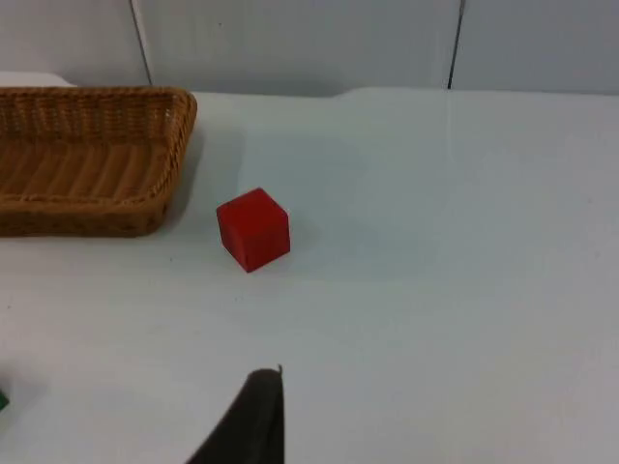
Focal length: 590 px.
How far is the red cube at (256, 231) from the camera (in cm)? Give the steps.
True size: about 6.8 cm
Endpoints: (239, 197), (271, 261)
Size in the image = sqrt((271 - 239)^2 + (261 - 197)^2) = 72 px
Distance from the camera = focal length * true size / size in the image = 590 * 6.8 / 72 = 55.7 cm
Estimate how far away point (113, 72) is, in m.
0.795
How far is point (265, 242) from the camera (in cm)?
53.4
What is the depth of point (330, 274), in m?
0.545
